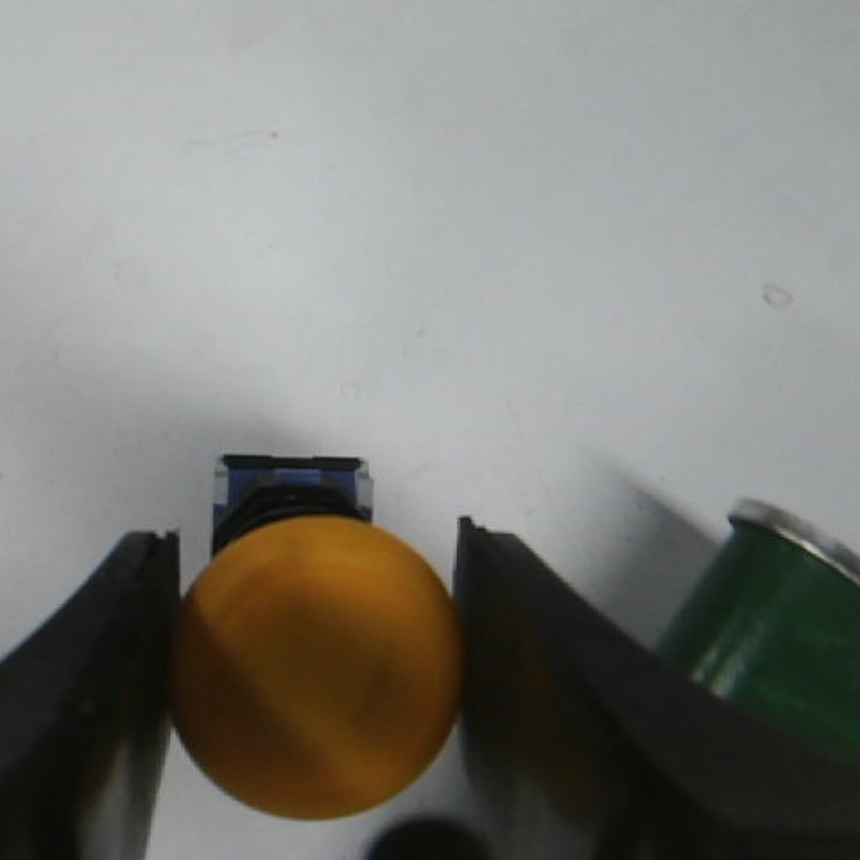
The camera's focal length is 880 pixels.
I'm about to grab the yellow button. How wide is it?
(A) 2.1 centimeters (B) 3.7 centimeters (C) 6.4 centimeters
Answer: (B)
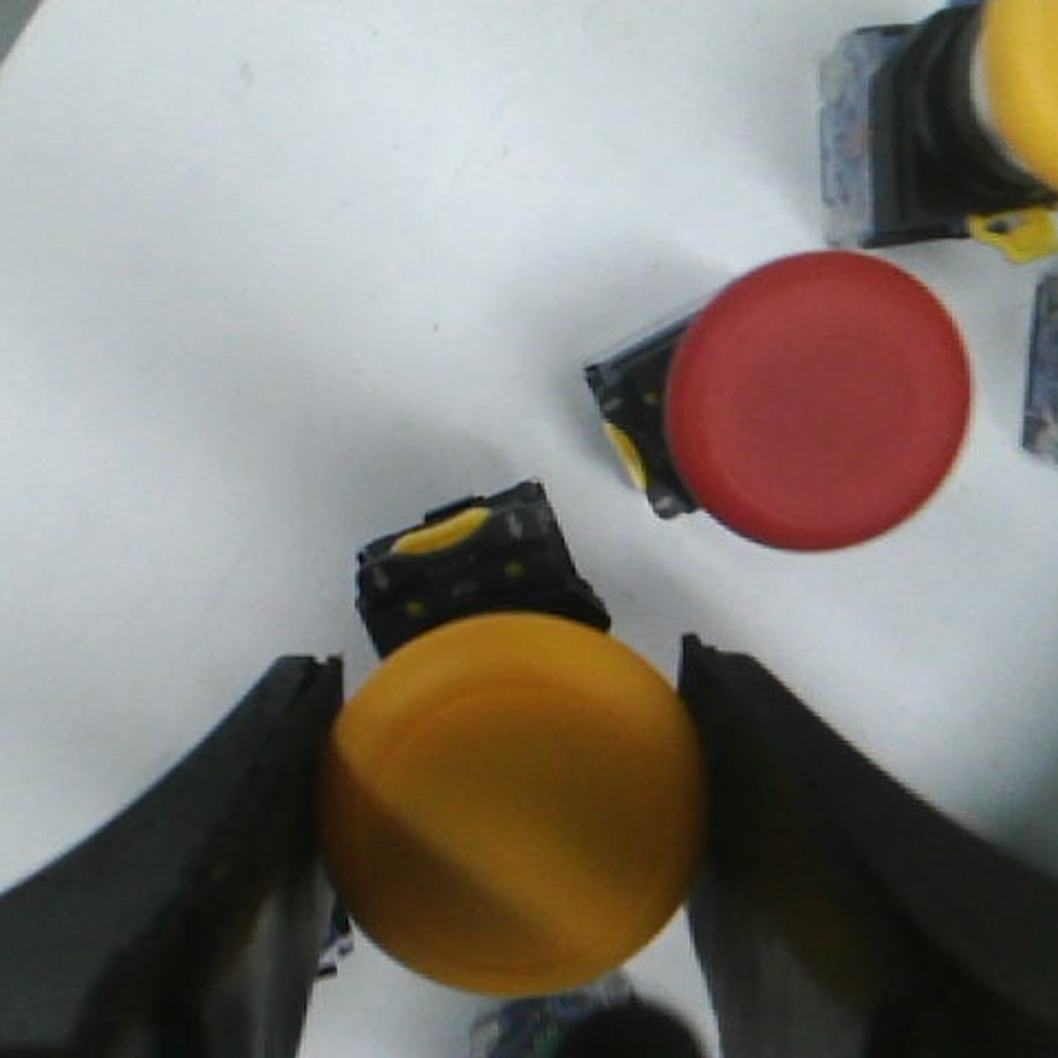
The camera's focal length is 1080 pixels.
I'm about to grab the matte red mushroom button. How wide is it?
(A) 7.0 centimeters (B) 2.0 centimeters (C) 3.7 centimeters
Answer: (C)
